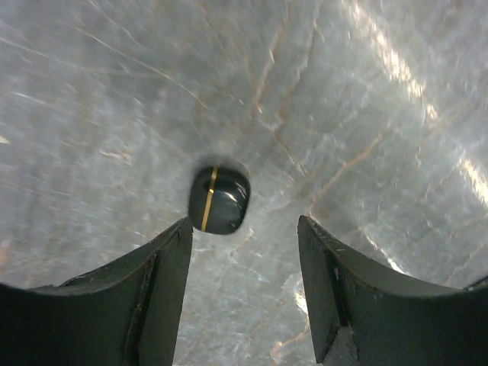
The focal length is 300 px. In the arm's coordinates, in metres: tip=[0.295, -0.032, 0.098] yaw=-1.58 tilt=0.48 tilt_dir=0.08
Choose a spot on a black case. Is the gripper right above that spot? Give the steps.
Black case: at (219, 200)
Where the gripper would land: (251, 165)
Offset right in the picture ≈ -0.022 m
Offset up in the picture ≈ -0.019 m
Picture right, in the arm's axes = (cos(yaw), sin(yaw)) = (cos(-1.58), sin(-1.58)) = (-0.009, -1.000)
Picture up, in the arm's axes = (-sin(yaw), cos(yaw)) = (1.000, -0.009)
Move = offset right × picture right + offset up × picture up = -0.022 × (-0.009, -1.000) + (-0.019) × (1.000, -0.009) = (-0.019, 0.022) m
Goal = tip + move = (0.295, -0.032) + (-0.019, 0.022) = (0.276, -0.010) m
Length of the move = √((-0.019)² + 0.022²) = 0.029 m
Lined up (within 0.02 m)? 0.029 ≥ 0.02, so no
